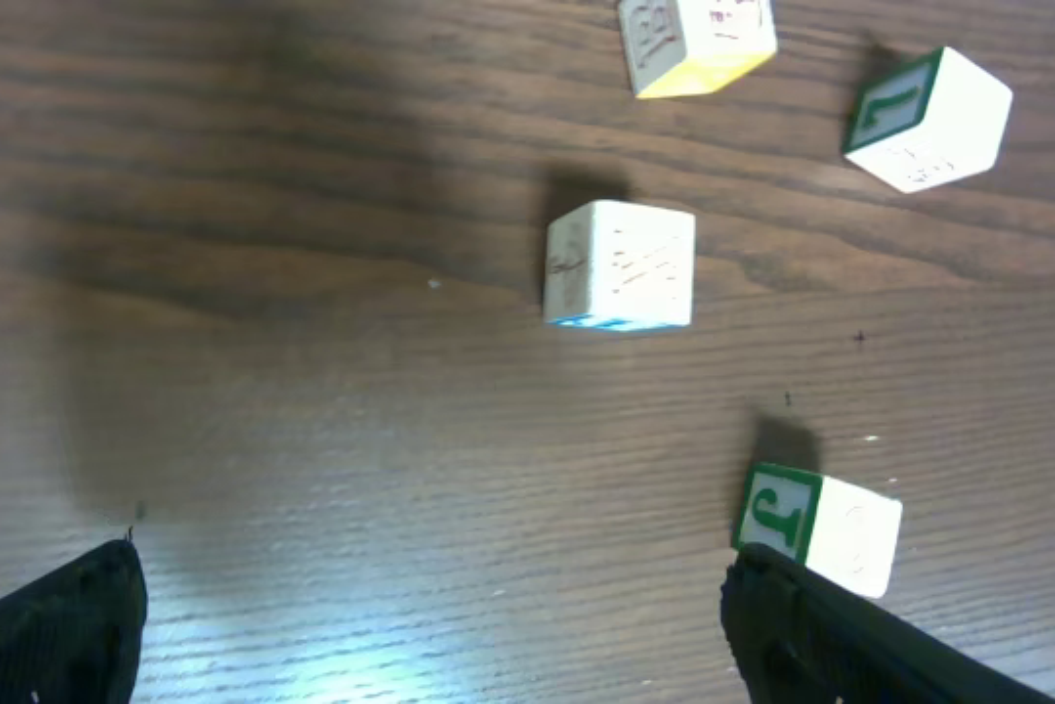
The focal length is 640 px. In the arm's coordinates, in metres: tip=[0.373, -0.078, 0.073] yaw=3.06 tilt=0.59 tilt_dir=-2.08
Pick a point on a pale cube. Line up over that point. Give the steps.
Pale cube: pixel (925, 137)
Spot straight below the gripper: (351, 498)
Offset right in the picture ≈ 0.173 m
Offset up in the picture ≈ 0.110 m
Picture right, in the arm's axes = (cos(yaw), sin(yaw)) = (cos(3.06), sin(3.06)) = (-0.997, 0.082)
Picture up, in the arm's axes = (-sin(yaw), cos(yaw)) = (-0.082, -0.997)
Move = offset right * picture right + offset up * picture up = 0.173 * (-0.997, 0.082) + 0.110 * (-0.082, -0.997) = (-0.182, -0.095) m
Target = tip + move = (0.373, -0.078) + (-0.182, -0.095) = (0.191, -0.173) m
Distance to move = sqrt((-0.182)^2 + (-0.095)^2) = 0.205 m
Lined up already (within 0.02 m)? 0.205 >= 0.02, so no
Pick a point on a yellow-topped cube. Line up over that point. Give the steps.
Yellow-topped cube: pixel (698, 42)
Spot straight below the gripper: (351, 498)
Offset right in the picture ≈ 0.088 m
Offset up in the picture ≈ 0.126 m
Picture right, in the arm's axes = (cos(yaw), sin(yaw)) = (cos(3.06), sin(3.06)) = (-0.997, 0.082)
Picture up, in the arm's axes = (-sin(yaw), cos(yaw)) = (-0.082, -0.997)
Move = offset right * picture right + offset up * picture up = 0.088 * (-0.997, 0.082) + 0.126 * (-0.082, -0.997) = (-0.098, -0.118) m
Target = tip + move = (0.373, -0.078) + (-0.098, -0.118) = (0.275, -0.196) m
Distance to move = sqrt((-0.098)^2 + (-0.118)^2) = 0.153 m
Lined up already (within 0.02 m)? 0.153 >= 0.02, so no
